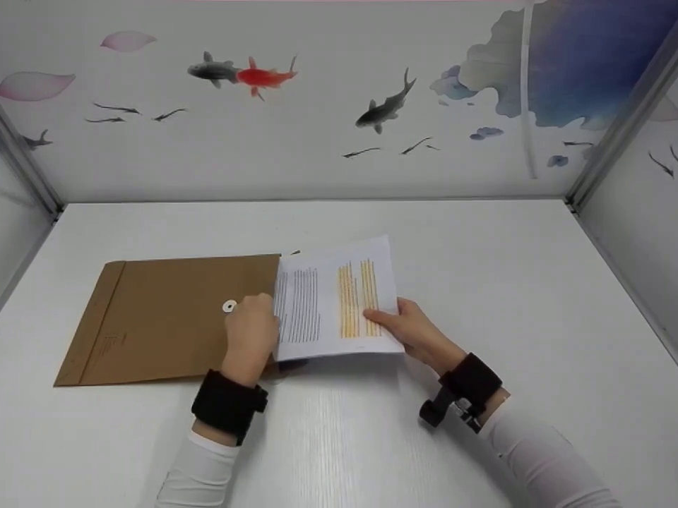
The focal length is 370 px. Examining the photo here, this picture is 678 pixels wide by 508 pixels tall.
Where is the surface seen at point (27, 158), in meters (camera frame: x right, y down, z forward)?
(-0.638, -0.195, 0.733)

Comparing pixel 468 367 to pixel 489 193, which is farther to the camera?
pixel 489 193

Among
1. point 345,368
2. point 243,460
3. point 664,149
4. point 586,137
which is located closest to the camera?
point 243,460

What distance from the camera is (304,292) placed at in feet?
2.063

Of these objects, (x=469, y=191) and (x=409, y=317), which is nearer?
(x=409, y=317)

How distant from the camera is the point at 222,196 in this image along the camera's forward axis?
81.2 centimetres

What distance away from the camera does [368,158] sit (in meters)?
0.809

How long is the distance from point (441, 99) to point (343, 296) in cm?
43.2

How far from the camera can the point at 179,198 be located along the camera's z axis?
81.1cm

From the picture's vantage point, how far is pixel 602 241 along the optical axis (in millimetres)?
877

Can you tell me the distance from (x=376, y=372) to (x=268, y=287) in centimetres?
23.1

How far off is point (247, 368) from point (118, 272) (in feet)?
1.274

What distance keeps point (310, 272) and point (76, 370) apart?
1.278 ft

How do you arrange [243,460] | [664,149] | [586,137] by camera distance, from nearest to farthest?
[243,460]
[664,149]
[586,137]

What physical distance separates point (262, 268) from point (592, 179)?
74.7cm

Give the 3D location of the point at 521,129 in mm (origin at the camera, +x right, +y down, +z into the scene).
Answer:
(373, -256, 792)

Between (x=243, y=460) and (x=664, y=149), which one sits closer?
(x=243, y=460)

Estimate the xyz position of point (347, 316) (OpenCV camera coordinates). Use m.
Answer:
(0.012, 0.098, 0.591)

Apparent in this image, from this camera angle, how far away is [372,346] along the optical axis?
0.534 meters

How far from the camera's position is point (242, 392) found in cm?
43.3

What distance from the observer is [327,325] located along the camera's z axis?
0.582m

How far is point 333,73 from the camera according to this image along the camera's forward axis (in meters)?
0.681

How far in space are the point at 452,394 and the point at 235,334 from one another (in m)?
0.285
